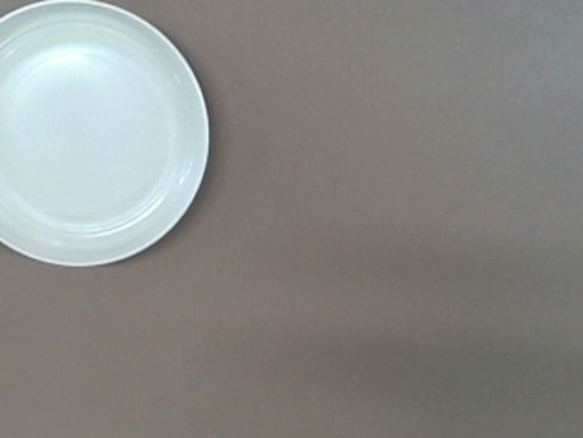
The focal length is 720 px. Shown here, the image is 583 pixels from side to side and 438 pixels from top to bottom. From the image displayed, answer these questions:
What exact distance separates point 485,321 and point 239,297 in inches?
8.10

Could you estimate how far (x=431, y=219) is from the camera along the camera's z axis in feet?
1.96

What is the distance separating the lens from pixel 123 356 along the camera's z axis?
0.59 m

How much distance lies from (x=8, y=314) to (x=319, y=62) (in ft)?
1.05

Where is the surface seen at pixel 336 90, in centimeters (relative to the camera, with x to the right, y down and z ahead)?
(3.3, -9.9, 56.5)

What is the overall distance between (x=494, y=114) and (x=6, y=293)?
41.3cm

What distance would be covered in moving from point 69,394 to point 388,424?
0.893 ft

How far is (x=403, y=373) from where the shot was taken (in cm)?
62.4

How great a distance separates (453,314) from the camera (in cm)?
61.9

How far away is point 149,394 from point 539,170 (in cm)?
36.4

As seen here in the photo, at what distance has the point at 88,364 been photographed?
0.58 m

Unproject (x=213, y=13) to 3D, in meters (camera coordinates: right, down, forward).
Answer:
(-0.060, -0.154, 0.539)

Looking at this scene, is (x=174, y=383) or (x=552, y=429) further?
(x=552, y=429)

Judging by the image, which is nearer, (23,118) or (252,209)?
(23,118)

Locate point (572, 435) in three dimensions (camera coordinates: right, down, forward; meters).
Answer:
(0.240, 0.187, 0.659)

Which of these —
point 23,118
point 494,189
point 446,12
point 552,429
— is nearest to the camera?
point 23,118

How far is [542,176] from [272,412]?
292mm

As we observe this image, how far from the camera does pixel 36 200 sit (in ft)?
1.78

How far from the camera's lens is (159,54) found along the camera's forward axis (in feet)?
1.73

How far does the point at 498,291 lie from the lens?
620mm

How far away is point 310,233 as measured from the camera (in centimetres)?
58.6

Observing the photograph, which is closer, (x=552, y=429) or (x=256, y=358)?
(x=256, y=358)

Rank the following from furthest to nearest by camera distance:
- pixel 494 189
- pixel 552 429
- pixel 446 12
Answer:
pixel 552 429 > pixel 494 189 > pixel 446 12
